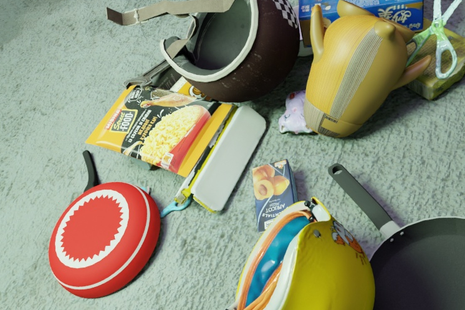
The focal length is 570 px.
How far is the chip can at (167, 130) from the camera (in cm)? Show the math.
Edge pixels: (127, 94), (208, 120)
Physical size parallel to the image plane ~ 16.1 cm
Size in pixels = sqrt((208 - 127)**2 + (120 - 94)**2) = 85 px
Distance = focal length * physical size / size in pixels = 570 * 16.1 / 85 = 108.0 cm
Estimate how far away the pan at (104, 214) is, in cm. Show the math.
Edge pixels: (127, 182), (82, 297)
Physical size parallel to the image plane ~ 22.1 cm
Size in pixels = sqrt((127 - 82)**2 + (297 - 182)**2) = 123 px
Distance = focal length * physical size / size in pixels = 570 * 22.1 / 123 = 102.4 cm
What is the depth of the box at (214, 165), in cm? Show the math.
Edge pixels: (246, 105), (180, 204)
Physical size parallel to the image plane ~ 20.6 cm
Size in pixels = sqrt((246 - 180)**2 + (204 - 105)**2) = 119 px
Distance = focal length * physical size / size in pixels = 570 * 20.6 / 119 = 98.7 cm
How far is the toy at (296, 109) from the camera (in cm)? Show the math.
Edge pixels: (296, 91), (296, 134)
Physical size parallel to the image plane ~ 7.4 cm
Size in pixels = 134 - 91 = 43 px
Distance = focal length * physical size / size in pixels = 570 * 7.4 / 43 = 98.1 cm
